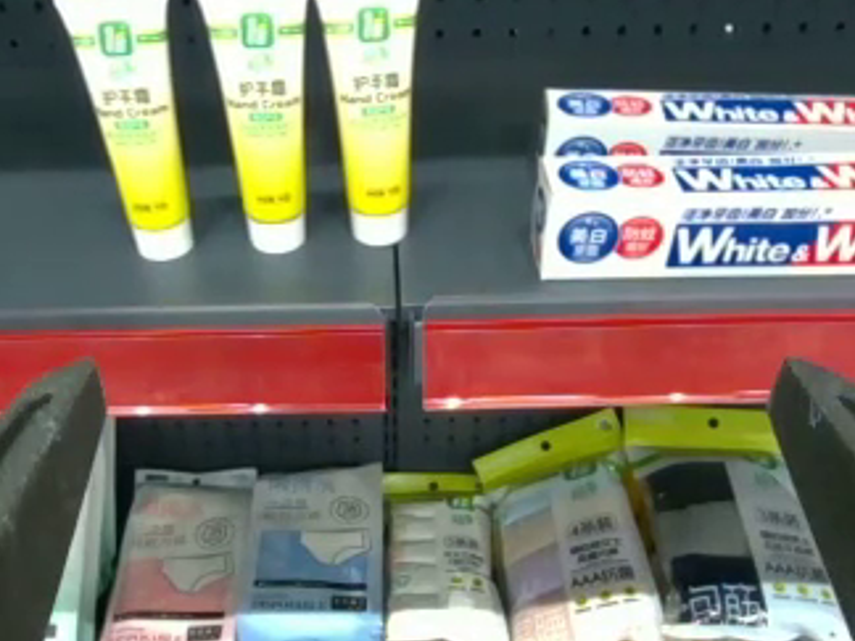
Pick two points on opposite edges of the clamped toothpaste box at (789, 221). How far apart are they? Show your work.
Physical span ≈ 5.1 cm
Edges: (789, 155), (790, 271)
Span in the image = √((790 - 789)² + (271 - 155)²) = 116 px
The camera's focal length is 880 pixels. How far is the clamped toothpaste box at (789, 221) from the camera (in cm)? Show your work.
Depth = focal length · physical span / span in the image = 880 · 5.1 / 116 = 38.7 cm
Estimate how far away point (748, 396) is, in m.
0.390
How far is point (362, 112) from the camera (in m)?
0.380
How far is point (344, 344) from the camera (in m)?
0.381
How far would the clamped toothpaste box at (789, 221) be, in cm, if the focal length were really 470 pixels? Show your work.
Depth = focal length · physical span / span in the image = 470 · 5.1 / 116 = 20.7 cm
